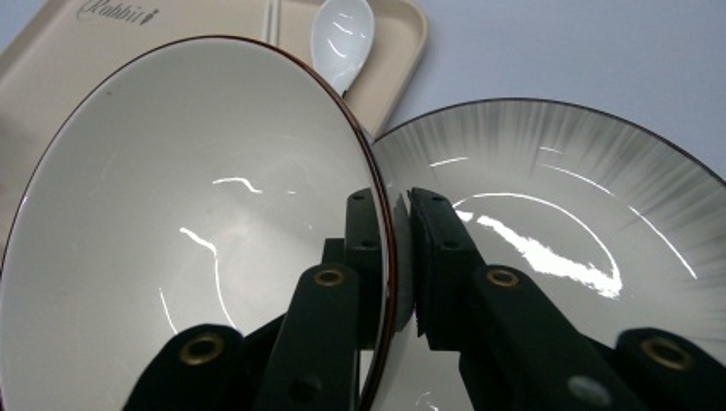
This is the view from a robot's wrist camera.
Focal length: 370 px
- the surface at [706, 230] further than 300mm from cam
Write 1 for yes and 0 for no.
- 0
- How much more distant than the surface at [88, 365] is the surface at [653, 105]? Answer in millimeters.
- 32mm
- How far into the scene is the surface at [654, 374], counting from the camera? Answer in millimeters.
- 52mm
